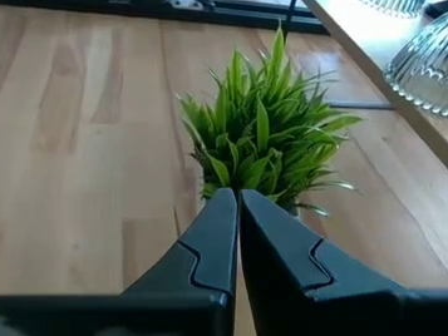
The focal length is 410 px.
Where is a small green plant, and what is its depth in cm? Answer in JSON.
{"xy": [267, 138], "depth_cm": 24.4}
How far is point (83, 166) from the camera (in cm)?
37.7
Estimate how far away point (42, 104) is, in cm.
43.7
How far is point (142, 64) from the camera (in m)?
0.539
